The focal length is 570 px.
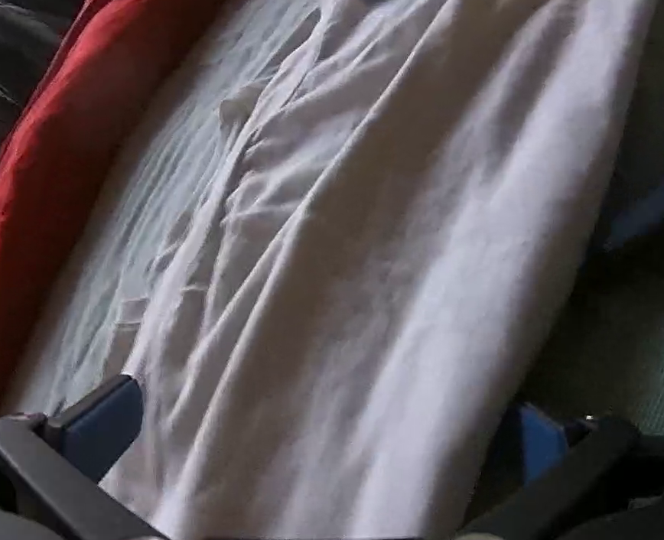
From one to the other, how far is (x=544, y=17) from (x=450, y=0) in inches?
2.03

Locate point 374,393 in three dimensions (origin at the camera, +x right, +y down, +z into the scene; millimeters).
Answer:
(12, 36, 162)

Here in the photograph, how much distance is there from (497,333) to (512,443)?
2.8 centimetres

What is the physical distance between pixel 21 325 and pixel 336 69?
1.470ft

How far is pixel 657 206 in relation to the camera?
0.130m

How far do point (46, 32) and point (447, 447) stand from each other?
1390mm

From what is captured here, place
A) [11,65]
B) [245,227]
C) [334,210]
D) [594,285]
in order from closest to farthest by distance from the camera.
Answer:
[594,285]
[334,210]
[245,227]
[11,65]

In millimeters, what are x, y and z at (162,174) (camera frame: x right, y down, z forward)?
(-136, -76, 439)

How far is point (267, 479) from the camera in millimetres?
174

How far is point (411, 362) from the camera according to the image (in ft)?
0.517

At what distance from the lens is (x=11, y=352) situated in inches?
20.76

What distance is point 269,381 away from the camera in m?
0.189

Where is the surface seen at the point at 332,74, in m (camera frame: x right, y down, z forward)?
(0.001, -0.096, 0.271)

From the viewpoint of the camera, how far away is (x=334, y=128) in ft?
0.831

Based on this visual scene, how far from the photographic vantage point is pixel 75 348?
40.3 centimetres

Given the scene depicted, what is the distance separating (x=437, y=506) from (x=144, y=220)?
0.344 meters

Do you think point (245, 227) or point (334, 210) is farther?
point (245, 227)

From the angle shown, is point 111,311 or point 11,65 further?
point 11,65

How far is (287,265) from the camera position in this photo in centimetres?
20.0

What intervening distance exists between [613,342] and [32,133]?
23.77 inches

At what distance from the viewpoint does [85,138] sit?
0.567 meters

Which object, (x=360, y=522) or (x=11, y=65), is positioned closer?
(x=360, y=522)

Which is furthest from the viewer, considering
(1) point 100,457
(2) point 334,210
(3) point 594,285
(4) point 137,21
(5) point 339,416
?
(4) point 137,21
